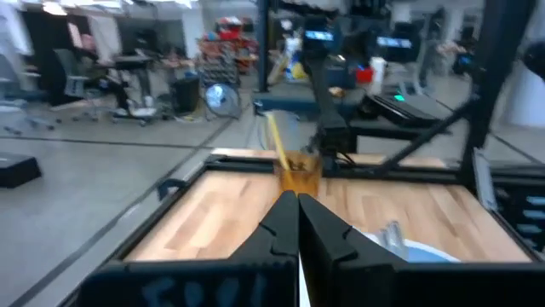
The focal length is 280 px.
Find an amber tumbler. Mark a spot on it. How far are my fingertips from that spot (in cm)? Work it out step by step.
Where the fingertips would meet: pixel (300, 206), depth ≈ 11.0 cm
Amber tumbler: pixel (298, 178), depth ≈ 50.9 cm
Forward = object depth - fingertip depth = 50.9 - 11.0 = 39.9 cm
Right of the fingertips ≈ 3.3 cm
Down from the fingertips ≈ 1.8 cm
Distance = √(forward² + right² + down²) = √(39.9² + 3.3² + 1.8²) = 40.1 cm
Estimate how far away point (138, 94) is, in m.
4.19
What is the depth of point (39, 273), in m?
1.60
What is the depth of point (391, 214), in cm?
61.2
